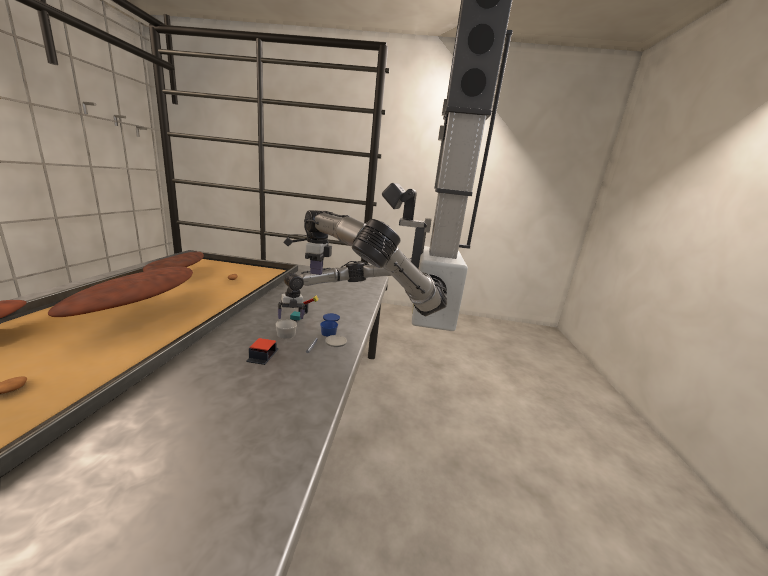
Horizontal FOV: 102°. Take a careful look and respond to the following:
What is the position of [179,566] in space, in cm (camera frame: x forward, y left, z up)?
(61.6, 40.1, -54.6)

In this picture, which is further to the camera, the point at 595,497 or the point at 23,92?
the point at 23,92

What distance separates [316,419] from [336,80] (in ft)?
11.781

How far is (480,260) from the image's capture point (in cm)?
382.1

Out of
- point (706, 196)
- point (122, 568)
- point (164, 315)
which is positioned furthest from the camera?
point (706, 196)

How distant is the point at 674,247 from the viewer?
2.348m

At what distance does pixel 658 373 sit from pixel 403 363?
1.927 metres

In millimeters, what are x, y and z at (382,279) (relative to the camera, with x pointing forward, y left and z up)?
(2549, 12, 69)

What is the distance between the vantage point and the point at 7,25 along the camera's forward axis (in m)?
2.381

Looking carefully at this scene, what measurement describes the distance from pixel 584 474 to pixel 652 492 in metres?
0.357

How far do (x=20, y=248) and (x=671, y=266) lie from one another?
205.85 inches

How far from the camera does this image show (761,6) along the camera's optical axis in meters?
1.946

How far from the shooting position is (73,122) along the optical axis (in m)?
2.910

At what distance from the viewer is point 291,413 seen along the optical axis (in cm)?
103.5

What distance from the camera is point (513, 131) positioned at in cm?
335.7

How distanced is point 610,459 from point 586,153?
294.9 centimetres

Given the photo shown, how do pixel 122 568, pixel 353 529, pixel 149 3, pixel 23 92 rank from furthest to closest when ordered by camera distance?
pixel 149 3 > pixel 23 92 > pixel 353 529 > pixel 122 568

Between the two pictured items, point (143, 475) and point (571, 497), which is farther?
point (571, 497)

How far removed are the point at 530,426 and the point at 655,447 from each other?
0.831 meters

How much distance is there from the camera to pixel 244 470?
0.824 meters

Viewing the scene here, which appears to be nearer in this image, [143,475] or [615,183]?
[143,475]

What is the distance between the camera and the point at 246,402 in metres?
1.062

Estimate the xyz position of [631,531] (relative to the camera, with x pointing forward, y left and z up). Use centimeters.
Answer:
(156.3, -123.3, -121.3)
